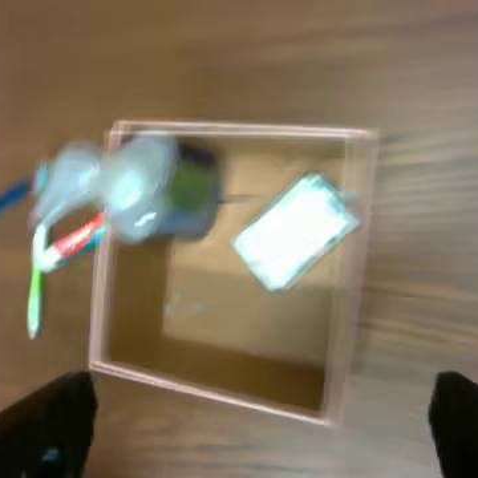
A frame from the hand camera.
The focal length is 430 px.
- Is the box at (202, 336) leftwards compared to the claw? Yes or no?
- Yes
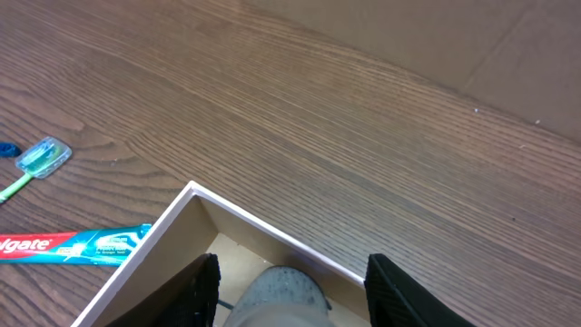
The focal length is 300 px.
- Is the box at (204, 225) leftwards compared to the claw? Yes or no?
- Yes
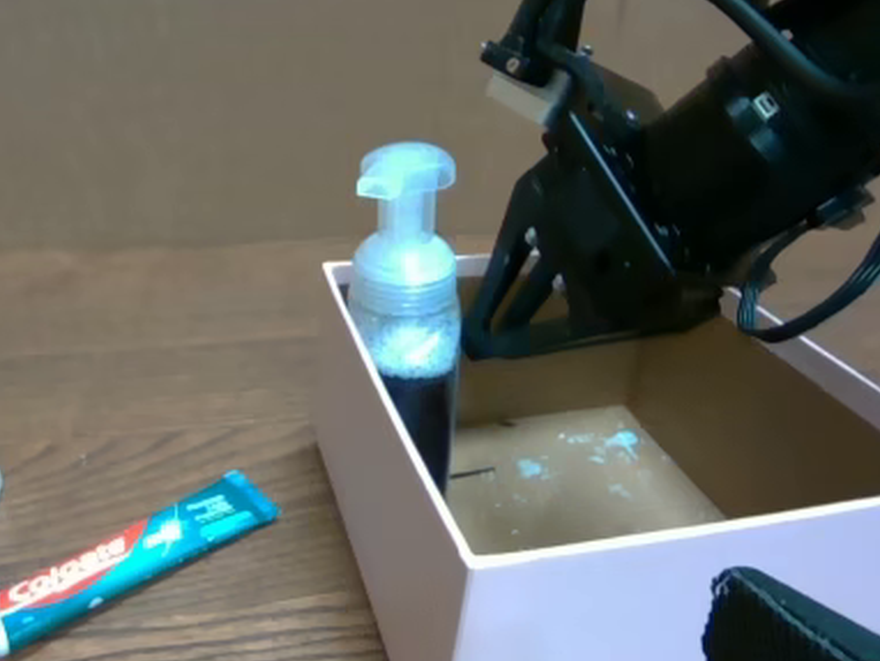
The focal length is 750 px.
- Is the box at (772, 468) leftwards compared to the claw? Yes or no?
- No
